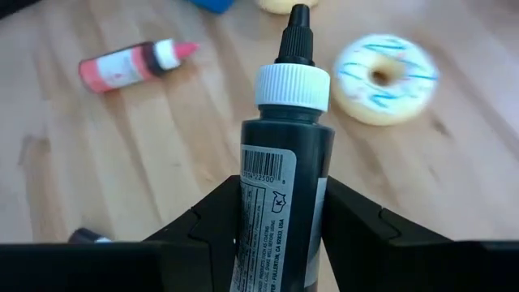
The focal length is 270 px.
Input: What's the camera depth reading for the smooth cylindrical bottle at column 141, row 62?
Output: Somewhere near 10.1 inches.
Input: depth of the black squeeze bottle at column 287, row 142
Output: That's 3.2 inches.
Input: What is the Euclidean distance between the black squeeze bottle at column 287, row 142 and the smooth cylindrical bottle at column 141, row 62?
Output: Roughly 8.9 inches.
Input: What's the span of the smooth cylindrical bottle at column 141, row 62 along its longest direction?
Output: That's around 4.7 inches.
